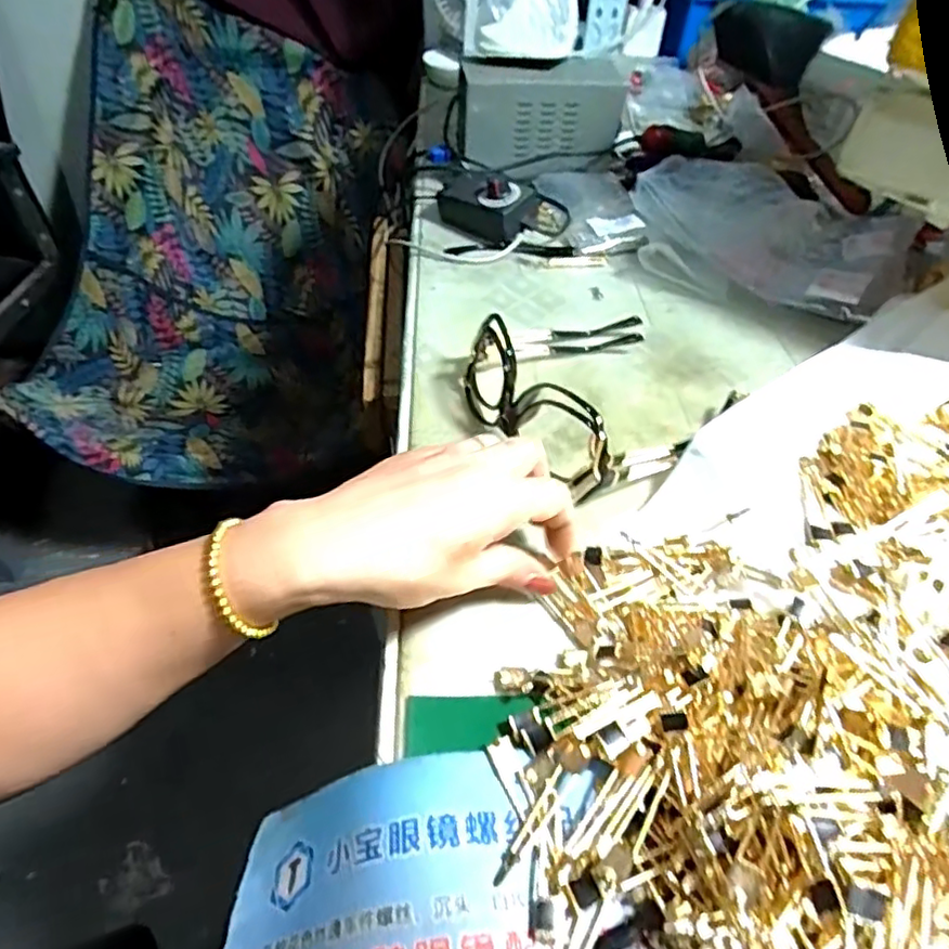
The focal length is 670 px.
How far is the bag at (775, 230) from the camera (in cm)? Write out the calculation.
Opposite edges: (630, 197), (907, 263)
True span ≈ 26.1 cm
Span in pixels = sqrt((907 - 630)^2 + (263 - 197)^2) = 285 px
Distance from the camera = focal length * true span / span in pixels = 670 * 26.1 / 285 = 61.4 cm
